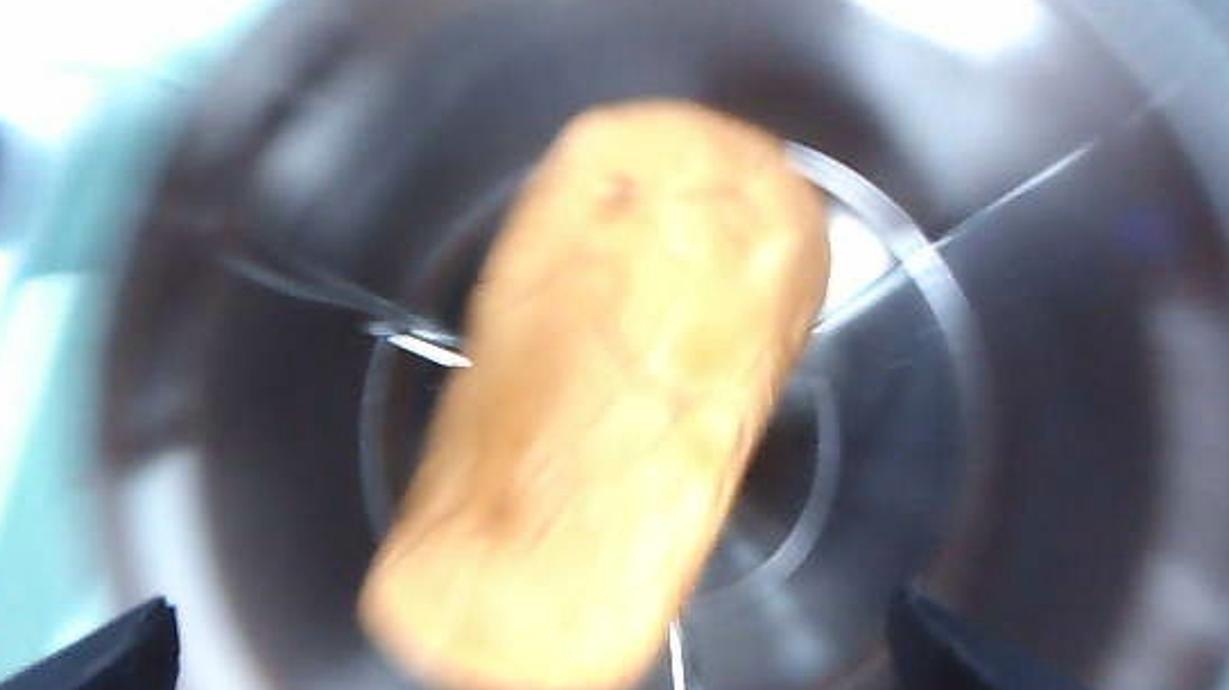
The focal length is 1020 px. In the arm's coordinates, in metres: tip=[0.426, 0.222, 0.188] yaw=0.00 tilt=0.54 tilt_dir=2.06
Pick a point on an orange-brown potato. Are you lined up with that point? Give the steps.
Orange-brown potato: pixel (594, 498)
Where the gripper would land: (559, 618)
Offset right in the image ≈ 0.004 m
Offset up in the image ≈ 0.016 m
Image right, in the arm's axes = (cos(yaw), sin(yaw)) = (cos(0.00), sin(0.00)) = (1.000, 0.000)
Image up, in the arm's axes = (-sin(yaw), cos(yaw)) = (0.000, 1.000)
Move = offset right × image right + offset up × image up = 0.004 × (1.000, 0.000) + 0.016 × (0.000, 1.000) = (0.004, 0.016) m
New position = tip + move = (0.426, 0.222) + (0.004, 0.016) = (0.430, 0.238) m
Distance to move = √(0.004² + 0.016²) = 0.016 m
Lined up (within 0.02 m)? 0.016 < 0.02, so yes
